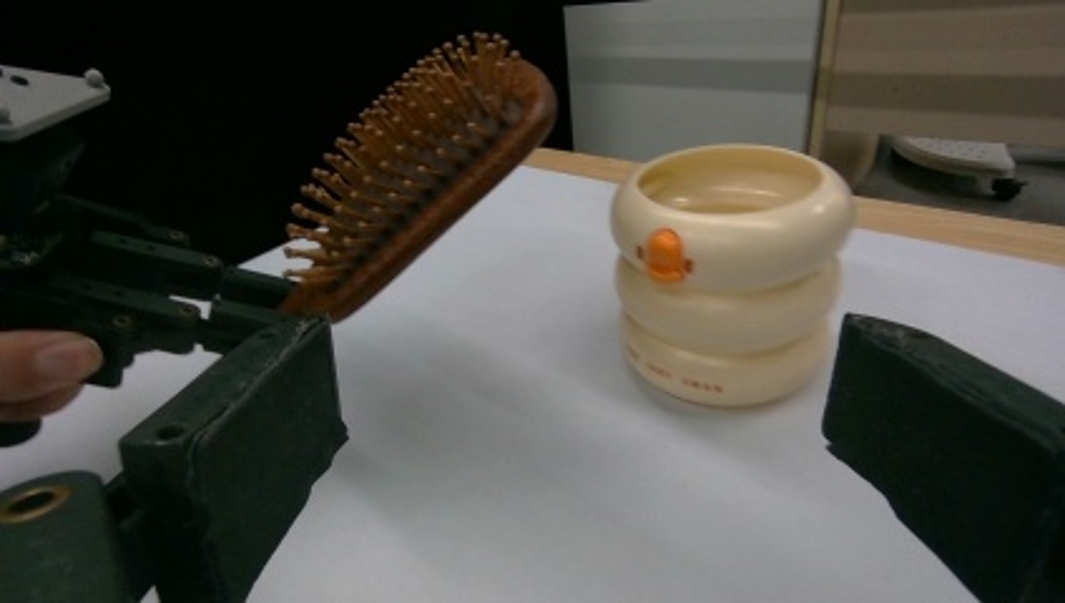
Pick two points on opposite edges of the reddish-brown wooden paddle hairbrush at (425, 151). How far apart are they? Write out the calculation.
Physical size ≈ 12.8 cm
Edge pixels: (289, 276), (525, 61)
Size in pixels = √((525 - 289)² + (276 - 61)²) = 319 px
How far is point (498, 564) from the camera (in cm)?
21.0
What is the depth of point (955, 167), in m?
1.552
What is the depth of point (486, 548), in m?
0.216
